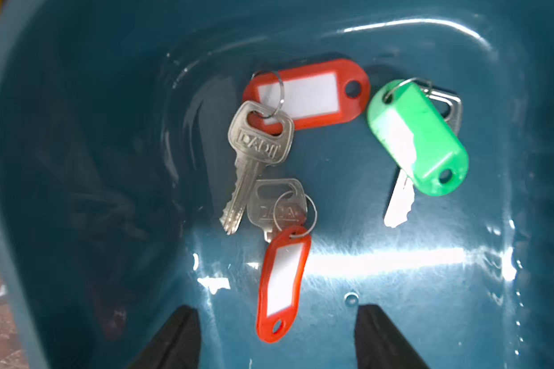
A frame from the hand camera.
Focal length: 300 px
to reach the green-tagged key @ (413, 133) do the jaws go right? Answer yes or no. Yes.
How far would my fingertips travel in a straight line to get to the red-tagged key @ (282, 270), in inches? 1.0 in in a straight line.
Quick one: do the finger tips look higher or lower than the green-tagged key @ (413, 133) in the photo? The finger tips are lower in the photo.
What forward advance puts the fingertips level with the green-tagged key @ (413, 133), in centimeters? The green-tagged key @ (413, 133) is 3.7 cm ahead.
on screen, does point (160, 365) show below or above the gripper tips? Point (160, 365) appears below the gripper tips in the photo.
